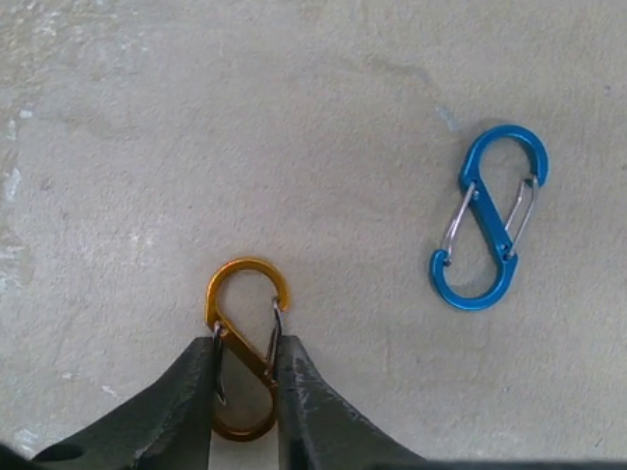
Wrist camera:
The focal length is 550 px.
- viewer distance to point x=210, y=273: 14.9 cm
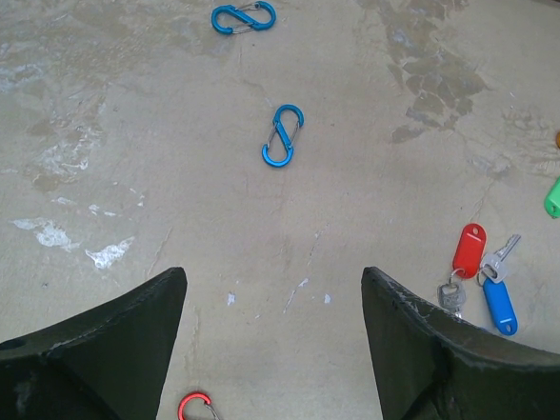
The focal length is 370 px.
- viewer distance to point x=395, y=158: 30.6 cm
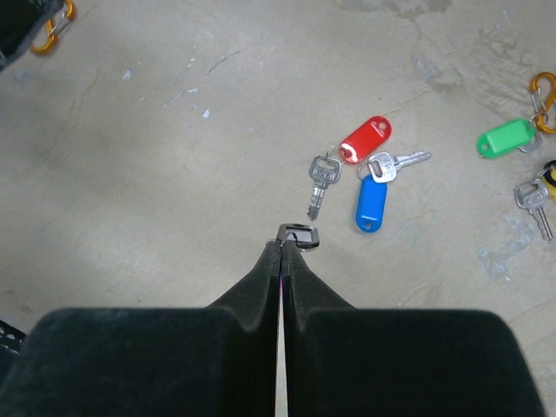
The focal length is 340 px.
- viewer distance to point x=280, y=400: 10.1 cm
